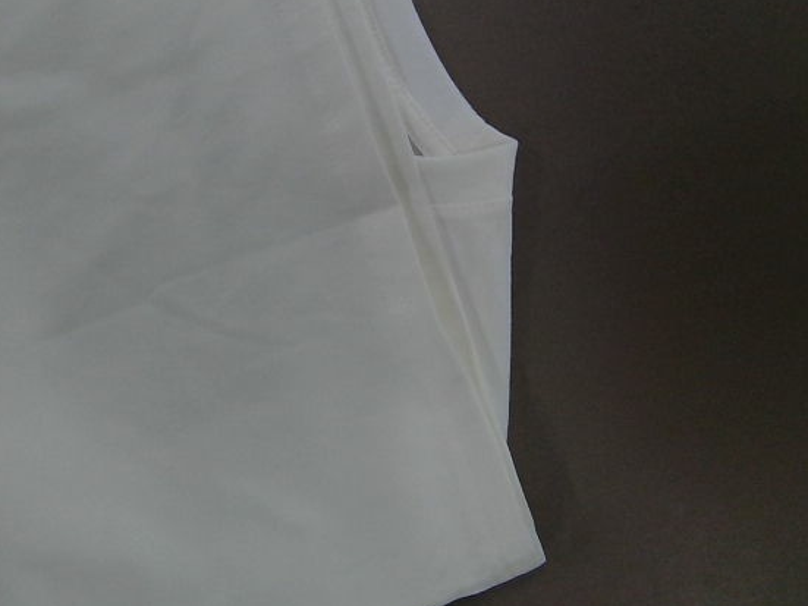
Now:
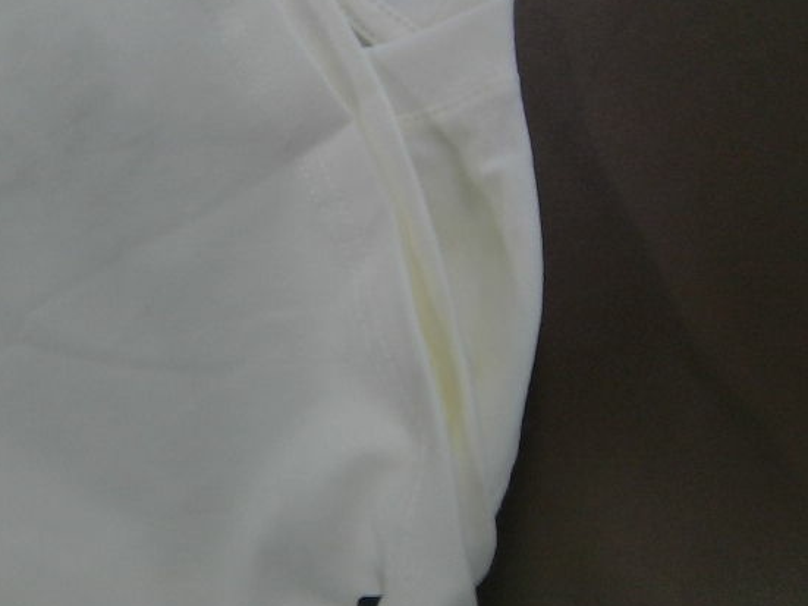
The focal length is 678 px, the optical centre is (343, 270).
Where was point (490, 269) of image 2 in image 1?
[470, 317]
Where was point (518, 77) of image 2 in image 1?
[512, 195]
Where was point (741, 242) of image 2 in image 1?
[631, 329]
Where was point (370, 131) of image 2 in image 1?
[409, 212]
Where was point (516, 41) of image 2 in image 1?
[516, 171]
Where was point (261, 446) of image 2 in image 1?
[301, 405]
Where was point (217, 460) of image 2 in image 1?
[271, 408]
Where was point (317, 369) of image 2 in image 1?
[347, 361]
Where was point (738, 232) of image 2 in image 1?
[631, 322]
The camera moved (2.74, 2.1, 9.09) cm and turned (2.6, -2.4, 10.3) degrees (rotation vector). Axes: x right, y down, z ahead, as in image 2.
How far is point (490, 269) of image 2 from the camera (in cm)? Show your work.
Same point in image 1: (470, 317)
Lens distortion: small
Corrected for the turn = (470, 317) rotated by (-2.6, 2.4, -10.3) degrees = (509, 322)
Shift in y = 322 − 269 = 53 px
Pixels from centre = 322 − 270 = 52 px
Depth = (focal length × move down − pixels from centre × move ahead) / shift = (678 × 2.1 − 52 × 9.09) / 53 = (1423.8 − 472.68) / 53 = 951.12 / 53 = 17.9 cm
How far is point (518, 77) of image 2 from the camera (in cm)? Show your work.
Same point in image 1: (512, 195)
Lens distortion: small
Corrected for the turn = (512, 195) rotated by (-2.6, 2.4, -10.3) degrees = (528, 194)
Shift in y = 194 − 77 = 117 px
Pixels from centre = 194 − 270 = -76 px
Depth = (focal length × move down − pixels from centre × move ahead) / shift = (678 × 2.1 − (-76) × 9.09) / 117 = (1423.8 − (-690.84)) / 117 = 2114.64 / 117 = 18.1 cm
